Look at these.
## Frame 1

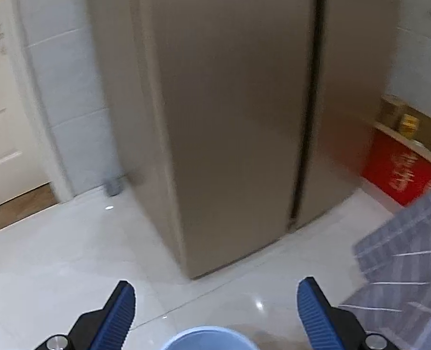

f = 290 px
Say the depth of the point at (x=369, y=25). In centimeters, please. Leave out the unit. 74.6
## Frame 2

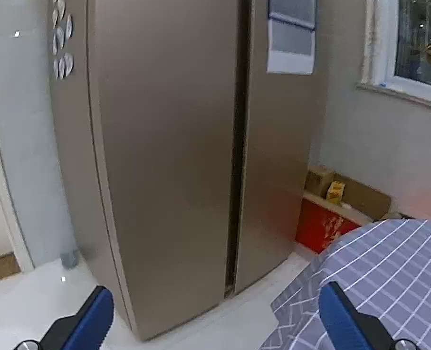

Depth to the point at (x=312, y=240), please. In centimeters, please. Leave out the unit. 151.9
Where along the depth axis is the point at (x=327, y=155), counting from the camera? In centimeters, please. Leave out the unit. 159.6
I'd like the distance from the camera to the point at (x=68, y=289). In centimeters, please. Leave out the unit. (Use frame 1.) 93.7
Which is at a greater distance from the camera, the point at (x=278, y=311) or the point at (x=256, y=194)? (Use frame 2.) point at (x=256, y=194)
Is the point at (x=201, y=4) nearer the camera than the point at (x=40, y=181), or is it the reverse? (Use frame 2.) point at (x=201, y=4)
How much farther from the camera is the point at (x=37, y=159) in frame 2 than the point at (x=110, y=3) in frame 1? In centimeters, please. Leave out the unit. 57.7
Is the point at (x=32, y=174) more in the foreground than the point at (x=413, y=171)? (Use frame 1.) No.
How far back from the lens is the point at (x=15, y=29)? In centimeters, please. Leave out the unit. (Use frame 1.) 83.2
